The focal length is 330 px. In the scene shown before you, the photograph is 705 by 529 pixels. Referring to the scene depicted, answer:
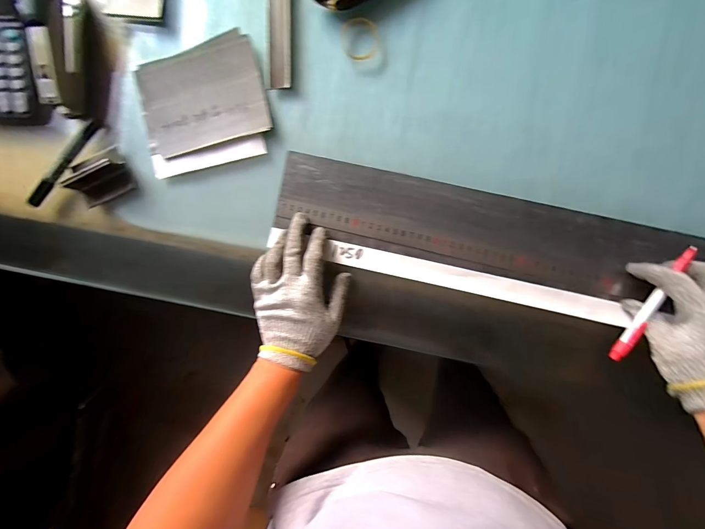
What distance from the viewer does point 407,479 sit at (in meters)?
0.330

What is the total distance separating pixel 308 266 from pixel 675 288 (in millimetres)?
371

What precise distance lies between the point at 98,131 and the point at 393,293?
1.415ft

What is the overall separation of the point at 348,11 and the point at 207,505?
0.529m

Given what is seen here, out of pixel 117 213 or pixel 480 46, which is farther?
pixel 117 213

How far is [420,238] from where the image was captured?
1.303 feet

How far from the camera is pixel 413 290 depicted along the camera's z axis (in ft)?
1.326

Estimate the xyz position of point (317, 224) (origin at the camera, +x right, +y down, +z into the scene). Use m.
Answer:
(-0.043, -0.049, 0.404)

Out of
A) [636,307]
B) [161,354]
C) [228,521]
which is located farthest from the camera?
[161,354]

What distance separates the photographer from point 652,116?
0.375 meters

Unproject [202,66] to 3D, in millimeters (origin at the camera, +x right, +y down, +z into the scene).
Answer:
(-184, -243, 404)

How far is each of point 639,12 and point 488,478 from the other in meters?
0.549

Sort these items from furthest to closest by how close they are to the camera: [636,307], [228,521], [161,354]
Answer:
[161,354] → [636,307] → [228,521]

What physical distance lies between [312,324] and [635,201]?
1.318 feet

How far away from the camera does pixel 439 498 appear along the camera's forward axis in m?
0.308

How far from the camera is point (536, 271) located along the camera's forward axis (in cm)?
38.9

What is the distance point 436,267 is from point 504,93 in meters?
0.218

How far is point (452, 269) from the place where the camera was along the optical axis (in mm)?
403

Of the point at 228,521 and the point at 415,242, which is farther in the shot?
the point at 415,242

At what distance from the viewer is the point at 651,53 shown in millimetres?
374

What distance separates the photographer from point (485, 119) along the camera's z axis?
0.392 metres

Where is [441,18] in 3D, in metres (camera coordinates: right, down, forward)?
(0.106, -0.292, 0.391)

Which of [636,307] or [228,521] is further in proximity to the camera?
[636,307]
